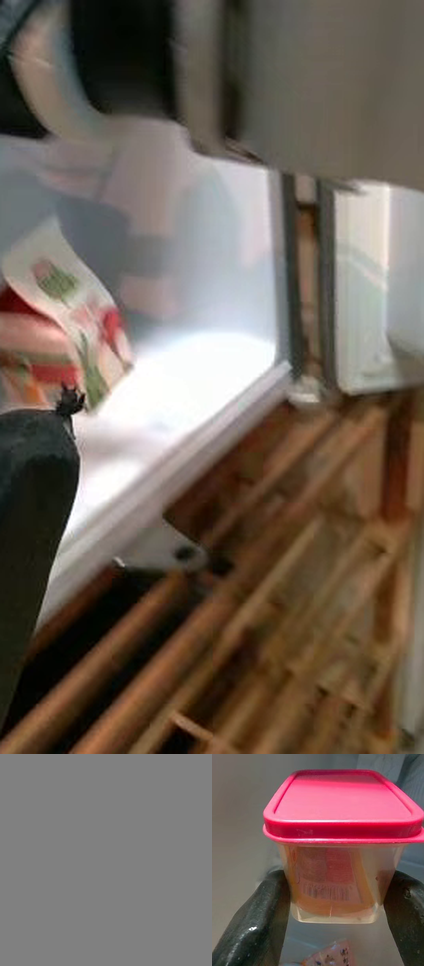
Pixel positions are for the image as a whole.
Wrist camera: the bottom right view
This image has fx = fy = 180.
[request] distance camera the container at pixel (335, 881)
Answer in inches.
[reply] 3.4 in
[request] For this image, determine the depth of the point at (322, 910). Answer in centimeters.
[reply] 10.1 cm
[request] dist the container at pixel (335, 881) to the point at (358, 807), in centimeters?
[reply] 3.6 cm
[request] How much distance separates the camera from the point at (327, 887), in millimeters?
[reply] 90 mm
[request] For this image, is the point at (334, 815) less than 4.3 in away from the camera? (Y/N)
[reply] Y
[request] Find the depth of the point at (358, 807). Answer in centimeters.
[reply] 7.3 cm
